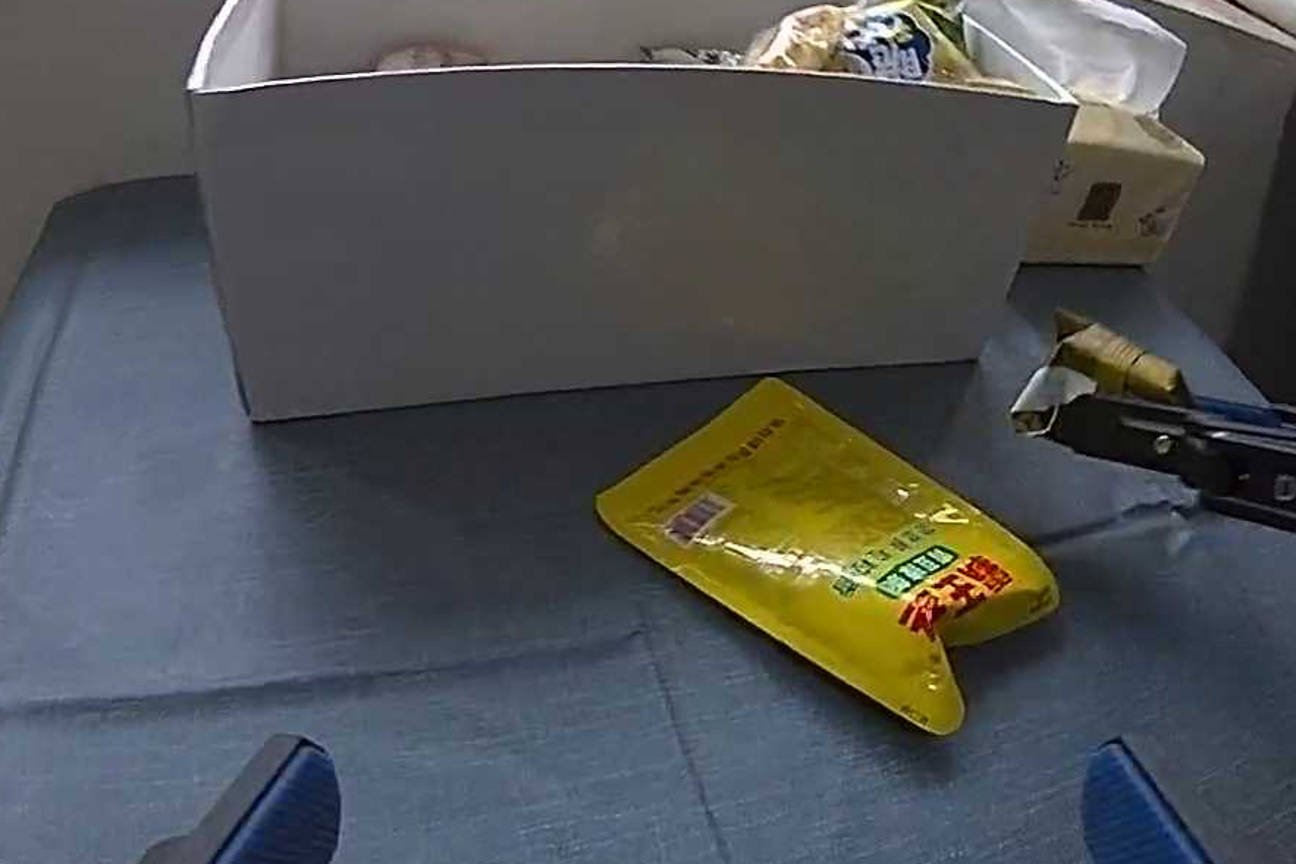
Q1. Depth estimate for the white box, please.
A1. about 27.0 centimeters

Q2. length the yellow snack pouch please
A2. about 11.5 centimeters

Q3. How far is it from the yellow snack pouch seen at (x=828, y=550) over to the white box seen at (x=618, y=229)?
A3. about 11.6 centimeters

